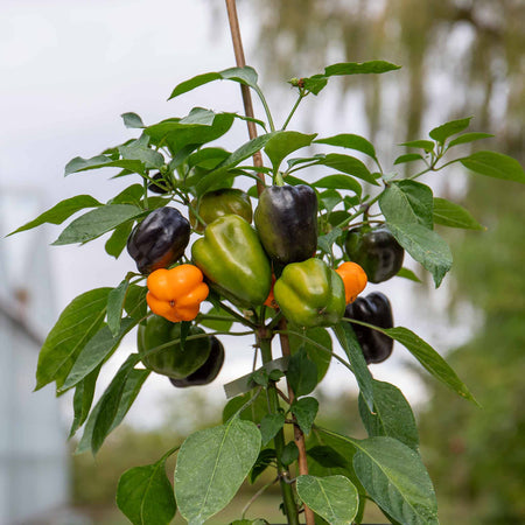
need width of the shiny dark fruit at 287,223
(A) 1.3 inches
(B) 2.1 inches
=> B
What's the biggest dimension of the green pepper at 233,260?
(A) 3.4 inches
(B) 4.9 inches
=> A
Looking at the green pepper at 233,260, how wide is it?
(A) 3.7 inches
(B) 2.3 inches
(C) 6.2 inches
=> B
